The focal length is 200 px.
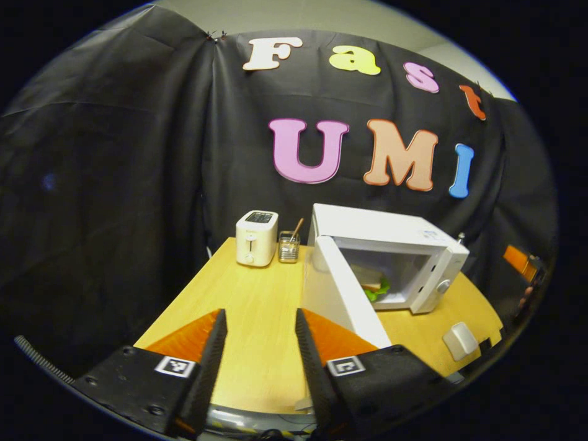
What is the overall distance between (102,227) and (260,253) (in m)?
0.483

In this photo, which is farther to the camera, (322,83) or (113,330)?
(322,83)

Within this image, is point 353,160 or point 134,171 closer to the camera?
point 134,171

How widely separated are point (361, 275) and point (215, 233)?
649 millimetres

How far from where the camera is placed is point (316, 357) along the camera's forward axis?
0.078 metres

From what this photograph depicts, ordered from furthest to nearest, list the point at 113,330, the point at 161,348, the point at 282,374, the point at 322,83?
the point at 322,83 > the point at 113,330 > the point at 282,374 > the point at 161,348

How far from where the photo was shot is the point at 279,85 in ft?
2.095

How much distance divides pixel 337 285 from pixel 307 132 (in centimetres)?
67.1

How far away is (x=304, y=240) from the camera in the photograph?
2.749 feet

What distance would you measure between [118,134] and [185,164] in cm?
32.8

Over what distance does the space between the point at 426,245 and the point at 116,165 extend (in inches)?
31.36

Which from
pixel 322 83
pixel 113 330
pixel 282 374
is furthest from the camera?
pixel 322 83

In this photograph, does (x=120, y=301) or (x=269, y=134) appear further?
(x=269, y=134)

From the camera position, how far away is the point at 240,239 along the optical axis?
604 millimetres

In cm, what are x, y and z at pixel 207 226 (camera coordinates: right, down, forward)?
(-38.7, 3.1, 83.2)

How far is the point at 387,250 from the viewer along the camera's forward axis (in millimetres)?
378

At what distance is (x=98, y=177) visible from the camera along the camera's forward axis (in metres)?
0.298

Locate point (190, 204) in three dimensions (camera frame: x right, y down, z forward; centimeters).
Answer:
(-41.4, -7.8, 72.2)

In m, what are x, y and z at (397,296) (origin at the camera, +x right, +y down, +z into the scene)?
(0.309, 0.239, 0.476)

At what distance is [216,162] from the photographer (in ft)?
2.424

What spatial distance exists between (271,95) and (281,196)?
49.2 cm

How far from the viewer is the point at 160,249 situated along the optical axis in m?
0.553

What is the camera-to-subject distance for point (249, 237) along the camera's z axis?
59.1 cm
